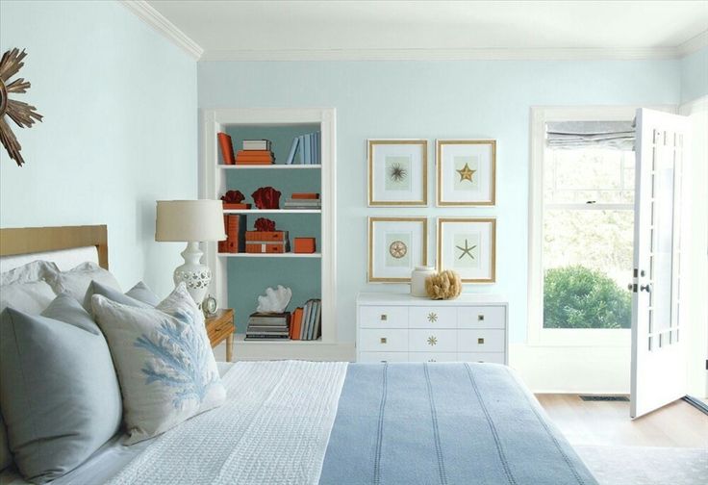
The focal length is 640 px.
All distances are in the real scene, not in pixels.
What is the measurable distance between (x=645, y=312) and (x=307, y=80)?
2820 mm

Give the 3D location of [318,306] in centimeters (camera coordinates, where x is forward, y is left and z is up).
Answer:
(482, 27, -48)

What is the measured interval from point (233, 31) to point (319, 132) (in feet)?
3.15

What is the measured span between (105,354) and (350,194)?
3101mm

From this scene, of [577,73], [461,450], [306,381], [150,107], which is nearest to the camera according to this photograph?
[461,450]

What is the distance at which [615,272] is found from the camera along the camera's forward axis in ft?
17.1

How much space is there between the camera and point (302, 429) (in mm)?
1907

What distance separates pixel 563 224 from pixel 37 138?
3.88 m

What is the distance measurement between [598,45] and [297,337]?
3.01 m

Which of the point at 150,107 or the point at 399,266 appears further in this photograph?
the point at 399,266

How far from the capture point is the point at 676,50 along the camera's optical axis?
4531 millimetres

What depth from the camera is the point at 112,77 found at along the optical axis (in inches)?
128

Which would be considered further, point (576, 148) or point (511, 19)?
point (576, 148)

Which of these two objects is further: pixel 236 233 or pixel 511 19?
pixel 236 233

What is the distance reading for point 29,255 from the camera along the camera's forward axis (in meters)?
2.38

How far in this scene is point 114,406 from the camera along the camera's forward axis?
1.77m

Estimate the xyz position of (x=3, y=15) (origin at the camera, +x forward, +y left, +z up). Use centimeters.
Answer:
(230, 126, 82)

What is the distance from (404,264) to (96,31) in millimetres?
2614

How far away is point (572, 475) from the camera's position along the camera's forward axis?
1.59m

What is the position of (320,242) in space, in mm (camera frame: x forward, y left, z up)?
(5066, 263, 4)

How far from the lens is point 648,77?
4.62 metres

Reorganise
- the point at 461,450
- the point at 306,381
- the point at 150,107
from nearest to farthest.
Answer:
1. the point at 461,450
2. the point at 306,381
3. the point at 150,107

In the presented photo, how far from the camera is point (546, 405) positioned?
173 inches
